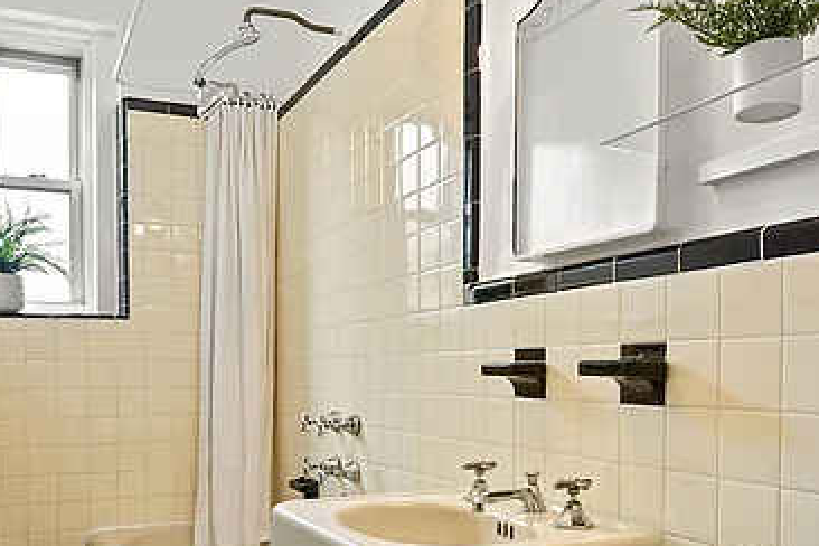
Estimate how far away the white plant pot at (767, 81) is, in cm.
111.1
